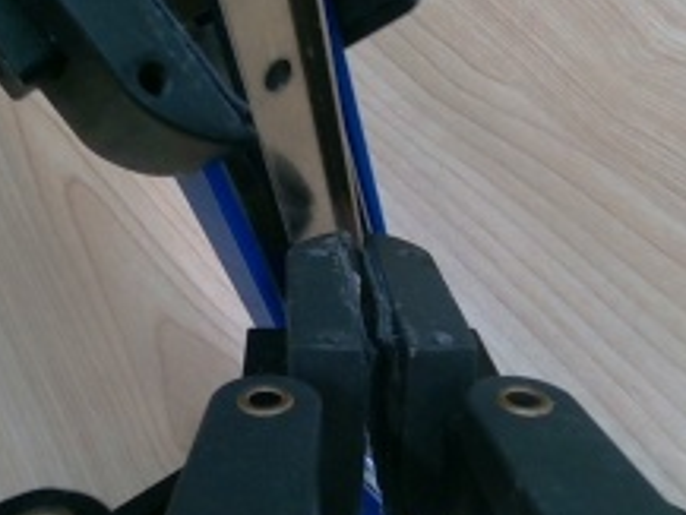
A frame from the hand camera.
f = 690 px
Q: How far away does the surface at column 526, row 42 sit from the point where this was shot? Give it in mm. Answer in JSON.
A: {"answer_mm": 231}
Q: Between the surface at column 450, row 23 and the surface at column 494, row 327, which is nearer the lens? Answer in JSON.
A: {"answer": "surface at column 494, row 327"}
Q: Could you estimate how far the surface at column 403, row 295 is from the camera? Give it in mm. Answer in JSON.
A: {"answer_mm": 72}
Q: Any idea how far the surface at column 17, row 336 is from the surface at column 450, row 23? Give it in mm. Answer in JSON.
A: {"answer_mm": 170}
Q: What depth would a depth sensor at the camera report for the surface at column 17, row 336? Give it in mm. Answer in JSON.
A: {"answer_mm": 176}
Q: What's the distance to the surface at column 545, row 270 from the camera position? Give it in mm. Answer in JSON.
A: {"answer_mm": 185}
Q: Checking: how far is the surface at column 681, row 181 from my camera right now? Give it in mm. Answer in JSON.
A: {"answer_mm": 200}
